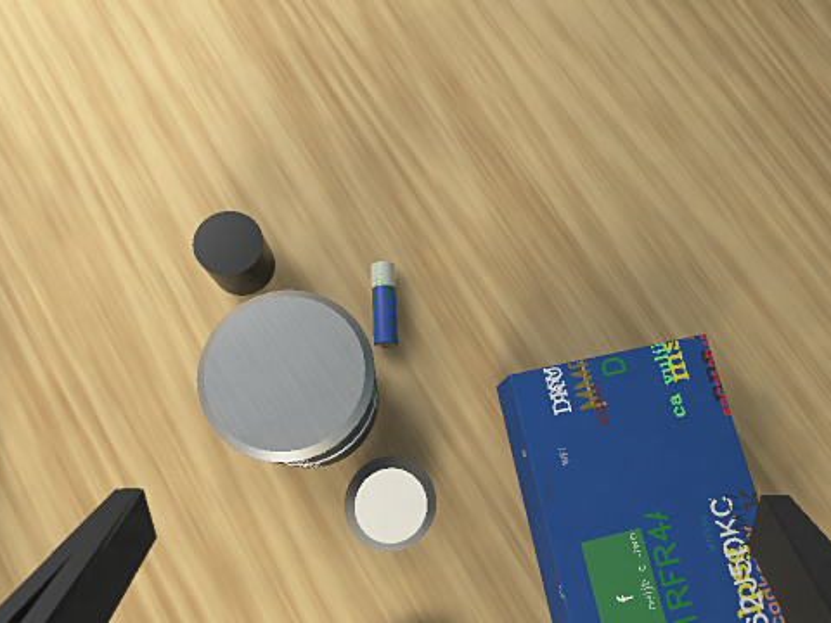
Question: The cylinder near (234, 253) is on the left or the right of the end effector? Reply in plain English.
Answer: It's left for the cylinder near (234, 253).

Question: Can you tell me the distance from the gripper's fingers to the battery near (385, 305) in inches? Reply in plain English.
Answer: The fingertips are 11.3 in from the battery near (385, 305).

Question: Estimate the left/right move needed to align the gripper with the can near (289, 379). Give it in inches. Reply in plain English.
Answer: Roughly 2.8 in to the left for the can near (289, 379).

